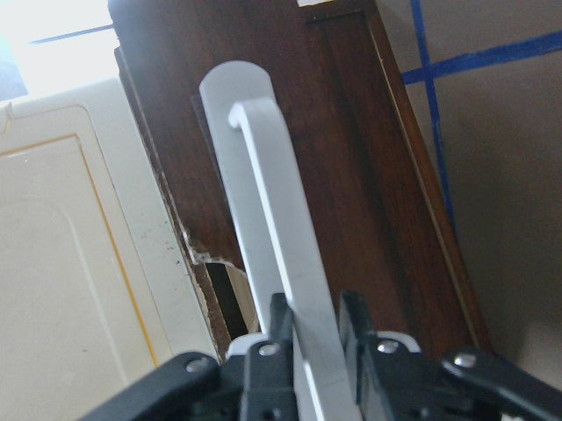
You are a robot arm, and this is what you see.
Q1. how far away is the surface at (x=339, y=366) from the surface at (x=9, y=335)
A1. ~22.7 cm

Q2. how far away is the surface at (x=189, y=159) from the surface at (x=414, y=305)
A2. ~22.9 cm

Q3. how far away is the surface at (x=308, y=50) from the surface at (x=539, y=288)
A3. ~22.1 cm

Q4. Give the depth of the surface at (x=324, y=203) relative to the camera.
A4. ~25.7 cm

